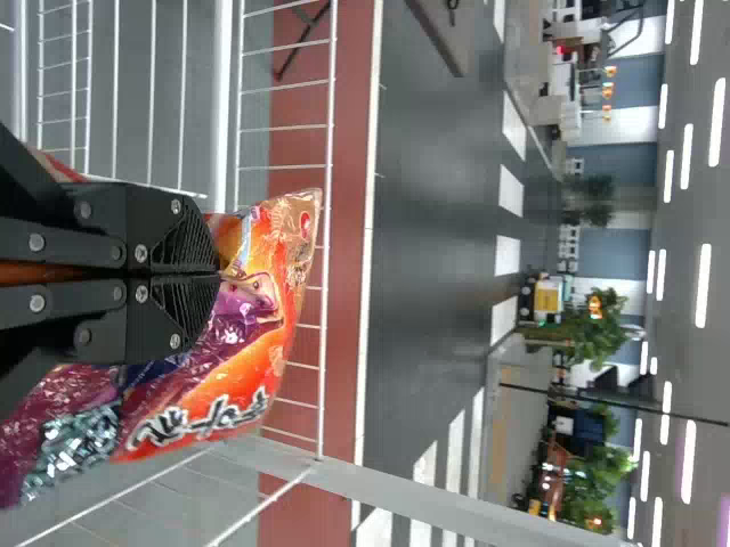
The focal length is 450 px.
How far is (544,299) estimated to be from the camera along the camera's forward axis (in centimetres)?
614.6

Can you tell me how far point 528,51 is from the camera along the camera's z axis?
5.249m

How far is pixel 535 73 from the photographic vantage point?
5.321m

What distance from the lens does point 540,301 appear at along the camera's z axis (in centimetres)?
616.8
